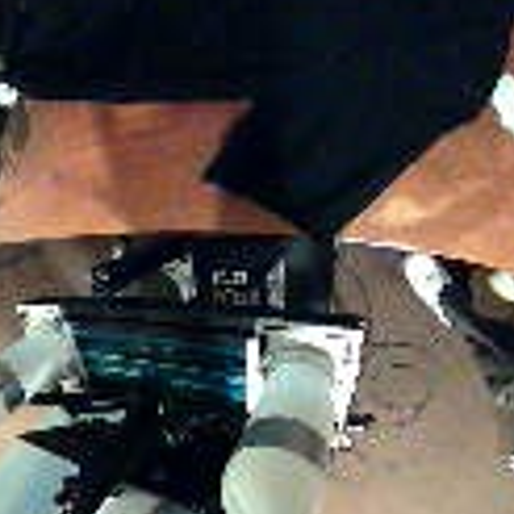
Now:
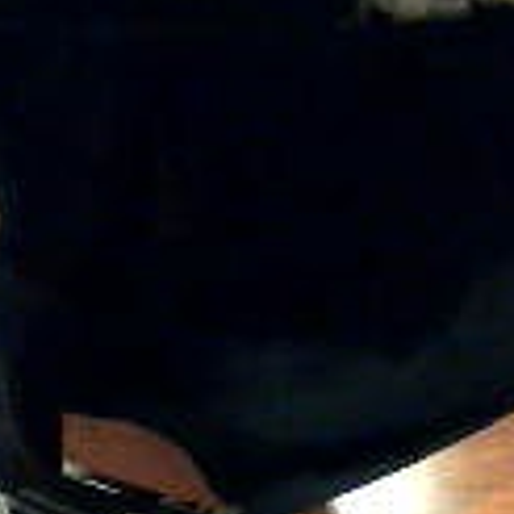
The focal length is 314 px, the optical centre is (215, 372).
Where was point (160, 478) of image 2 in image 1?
[234, 220]
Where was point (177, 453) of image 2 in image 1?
[246, 201]
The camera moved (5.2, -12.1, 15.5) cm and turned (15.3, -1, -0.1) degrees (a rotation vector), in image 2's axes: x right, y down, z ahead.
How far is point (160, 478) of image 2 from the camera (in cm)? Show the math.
In image 1: (234, 220)
Lens distortion: too large to triangulate
Depth by eye ≈ 15.8 cm
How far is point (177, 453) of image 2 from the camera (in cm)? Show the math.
In image 1: (246, 201)
Lens distortion: too large to triangulate
Depth by eye ≈ 14.8 cm
